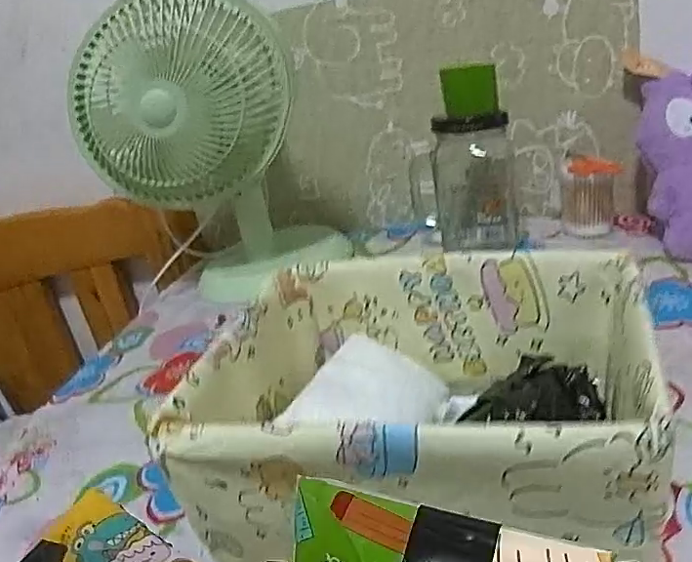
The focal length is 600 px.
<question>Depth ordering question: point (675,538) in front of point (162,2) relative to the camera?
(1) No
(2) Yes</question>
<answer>(2) Yes</answer>
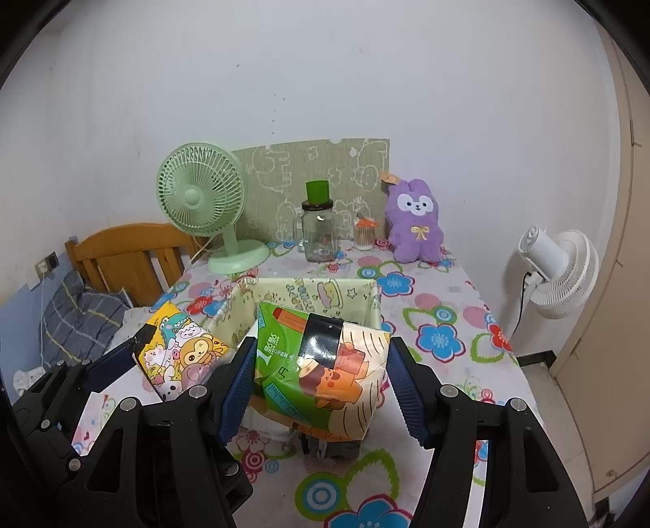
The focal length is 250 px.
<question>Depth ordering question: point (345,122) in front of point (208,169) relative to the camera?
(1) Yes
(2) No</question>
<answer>(2) No</answer>
